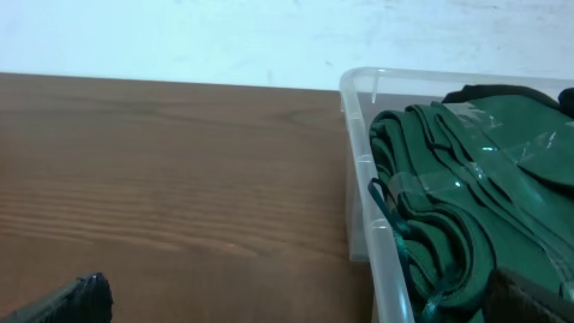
The spot at pixel (497, 315) appears at a camera distance of 9 centimetres.
Checking the spot at pixel (516, 112) against the spot at pixel (296, 273), the one with less depth is the spot at pixel (516, 112).
Taking depth into account, the spot at pixel (497, 315) and the spot at pixel (296, 273) are 24 centimetres apart.
In the depth comparison of the spot at pixel (536, 21) and the spot at pixel (534, 287), the closer one is the spot at pixel (534, 287).
The camera sees the spot at pixel (504, 163) at a depth of 19 centimetres.
